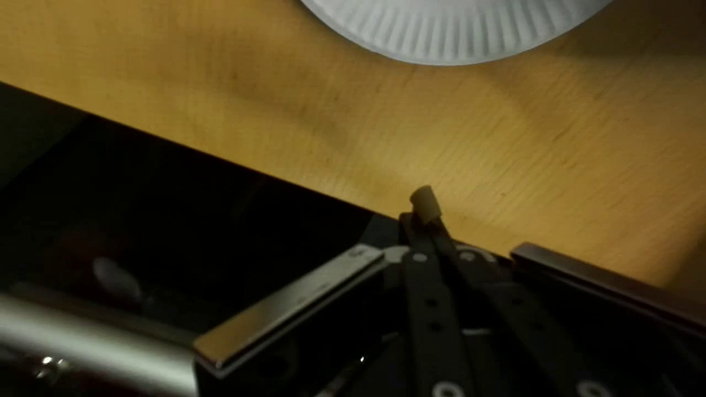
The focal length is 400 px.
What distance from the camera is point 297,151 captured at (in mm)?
360

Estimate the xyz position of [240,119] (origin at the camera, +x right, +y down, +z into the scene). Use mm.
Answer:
(-96, -68, 345)

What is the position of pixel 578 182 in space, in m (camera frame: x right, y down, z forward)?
(0.184, -0.014, 0.329)

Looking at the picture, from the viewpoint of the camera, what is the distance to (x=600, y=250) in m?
0.38

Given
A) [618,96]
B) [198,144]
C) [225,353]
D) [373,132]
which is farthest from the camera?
[198,144]

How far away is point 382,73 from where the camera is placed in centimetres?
29.2

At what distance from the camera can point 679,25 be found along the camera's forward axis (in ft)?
0.78

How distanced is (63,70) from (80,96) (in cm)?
2.4

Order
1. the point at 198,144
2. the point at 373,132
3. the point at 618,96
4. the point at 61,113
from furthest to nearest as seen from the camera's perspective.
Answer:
the point at 61,113 → the point at 198,144 → the point at 373,132 → the point at 618,96

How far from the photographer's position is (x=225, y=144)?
37.0 cm

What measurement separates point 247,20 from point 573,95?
231mm

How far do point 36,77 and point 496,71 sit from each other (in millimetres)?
383

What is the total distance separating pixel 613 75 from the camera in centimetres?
26.5

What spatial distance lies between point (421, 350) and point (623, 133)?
0.29 meters

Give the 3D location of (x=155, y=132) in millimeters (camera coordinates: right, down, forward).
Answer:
(-182, -61, 375)

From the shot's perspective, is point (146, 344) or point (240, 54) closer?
point (240, 54)

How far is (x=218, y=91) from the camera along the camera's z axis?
0.33 meters

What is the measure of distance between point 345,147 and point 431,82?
0.307 feet

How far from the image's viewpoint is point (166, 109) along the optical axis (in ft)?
1.16

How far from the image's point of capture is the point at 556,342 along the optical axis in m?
0.08

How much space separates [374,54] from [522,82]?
0.340 feet

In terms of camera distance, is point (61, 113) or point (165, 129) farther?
point (61, 113)

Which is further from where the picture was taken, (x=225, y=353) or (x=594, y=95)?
(x=594, y=95)
